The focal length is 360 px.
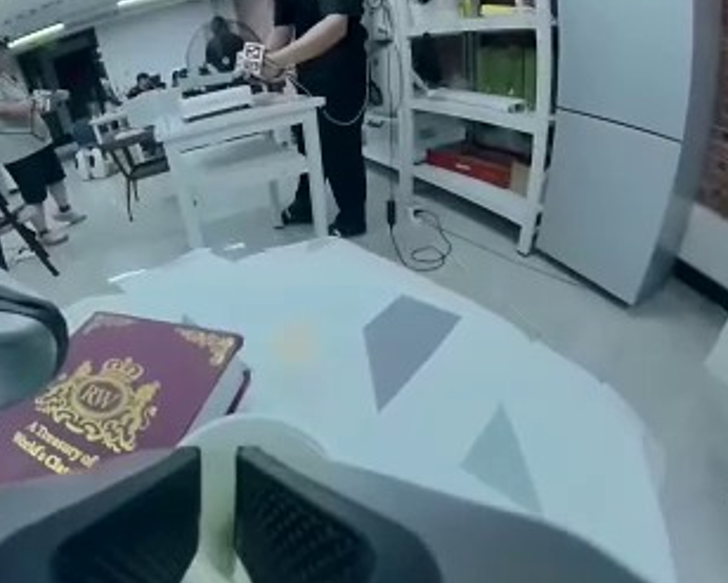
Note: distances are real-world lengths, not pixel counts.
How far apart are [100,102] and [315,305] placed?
5990 mm

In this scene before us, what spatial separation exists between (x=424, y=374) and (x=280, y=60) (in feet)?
4.188

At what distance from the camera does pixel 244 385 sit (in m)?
0.252

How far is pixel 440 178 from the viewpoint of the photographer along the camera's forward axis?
221.7 centimetres

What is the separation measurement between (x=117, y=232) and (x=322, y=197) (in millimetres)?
1956

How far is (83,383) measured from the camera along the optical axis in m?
0.191

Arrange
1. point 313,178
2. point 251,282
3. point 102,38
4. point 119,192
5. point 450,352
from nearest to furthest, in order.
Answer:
point 450,352 → point 251,282 → point 313,178 → point 119,192 → point 102,38

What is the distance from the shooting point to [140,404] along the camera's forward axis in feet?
0.607

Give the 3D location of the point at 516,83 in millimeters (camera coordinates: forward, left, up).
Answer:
(1738, -839, 1015)

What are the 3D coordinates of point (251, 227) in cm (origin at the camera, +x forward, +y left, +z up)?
(212.6, 67.8, 40.3)

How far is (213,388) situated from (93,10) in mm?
6199

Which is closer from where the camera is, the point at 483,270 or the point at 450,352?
the point at 450,352

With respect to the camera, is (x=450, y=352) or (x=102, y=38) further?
(x=102, y=38)

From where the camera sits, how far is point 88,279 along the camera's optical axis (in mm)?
1754

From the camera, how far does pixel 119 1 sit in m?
3.343

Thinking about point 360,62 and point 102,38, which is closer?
point 360,62

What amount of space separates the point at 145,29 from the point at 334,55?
4801mm

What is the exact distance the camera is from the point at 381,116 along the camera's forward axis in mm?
2431

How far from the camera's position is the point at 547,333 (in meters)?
1.408

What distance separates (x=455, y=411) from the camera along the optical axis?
249 mm

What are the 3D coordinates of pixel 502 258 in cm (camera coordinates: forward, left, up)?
(181.0, -67.3, 15.3)

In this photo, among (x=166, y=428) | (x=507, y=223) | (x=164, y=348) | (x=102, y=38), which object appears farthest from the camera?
(x=102, y=38)

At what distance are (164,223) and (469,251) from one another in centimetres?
208.6
